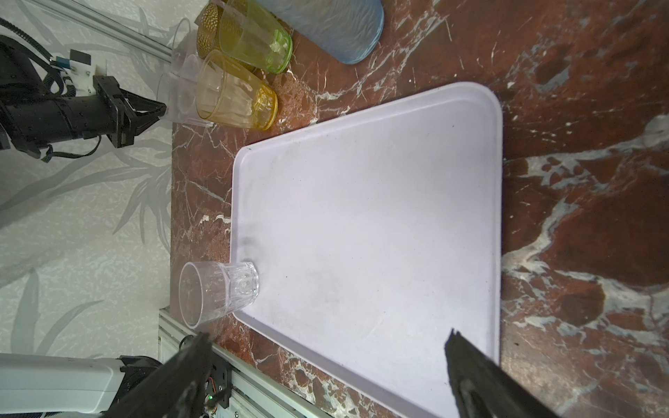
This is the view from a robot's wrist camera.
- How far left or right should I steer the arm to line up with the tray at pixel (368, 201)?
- 1.9 in to the right
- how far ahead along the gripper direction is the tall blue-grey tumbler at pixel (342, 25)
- 8.2 in
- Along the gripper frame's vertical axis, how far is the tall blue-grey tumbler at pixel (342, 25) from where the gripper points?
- 5.3 in up
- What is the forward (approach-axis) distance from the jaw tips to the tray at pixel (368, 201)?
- 6.6 in
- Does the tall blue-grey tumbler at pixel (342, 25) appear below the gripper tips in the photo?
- no
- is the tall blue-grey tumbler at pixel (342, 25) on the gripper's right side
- yes
